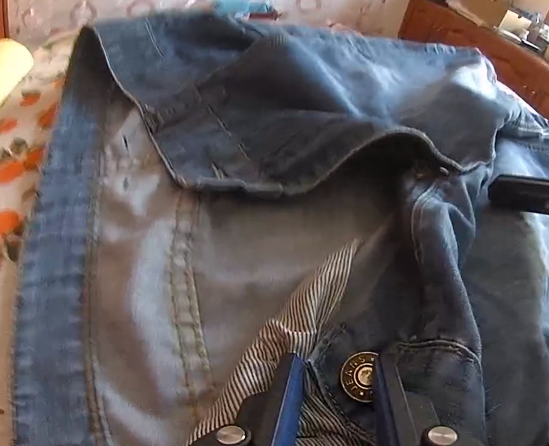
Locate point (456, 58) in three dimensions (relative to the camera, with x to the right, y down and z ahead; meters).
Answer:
(0.233, -0.233, 0.425)

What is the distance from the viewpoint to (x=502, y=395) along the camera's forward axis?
11.3 cm

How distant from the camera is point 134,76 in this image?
0.246 meters

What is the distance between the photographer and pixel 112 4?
155.6 centimetres

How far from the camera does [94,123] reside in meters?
0.224

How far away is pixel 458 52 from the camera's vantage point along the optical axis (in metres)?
0.437

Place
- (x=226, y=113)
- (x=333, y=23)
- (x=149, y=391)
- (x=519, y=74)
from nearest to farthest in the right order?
(x=149, y=391)
(x=226, y=113)
(x=519, y=74)
(x=333, y=23)

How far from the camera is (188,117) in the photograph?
222mm

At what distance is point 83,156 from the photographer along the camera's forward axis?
20.0 centimetres

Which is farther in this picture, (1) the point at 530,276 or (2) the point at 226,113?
(2) the point at 226,113

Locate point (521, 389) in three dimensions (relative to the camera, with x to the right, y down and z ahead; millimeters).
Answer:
(98, 65, 114)

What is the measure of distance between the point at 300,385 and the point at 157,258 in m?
0.084

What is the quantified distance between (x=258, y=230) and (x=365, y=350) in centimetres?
7.3

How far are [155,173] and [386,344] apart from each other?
143mm

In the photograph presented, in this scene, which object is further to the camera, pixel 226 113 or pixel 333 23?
pixel 333 23

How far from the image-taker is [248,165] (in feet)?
0.622

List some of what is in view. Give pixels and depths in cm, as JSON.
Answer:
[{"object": "jeans", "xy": [299, 126], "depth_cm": 19.8}]

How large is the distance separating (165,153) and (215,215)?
5.9 cm
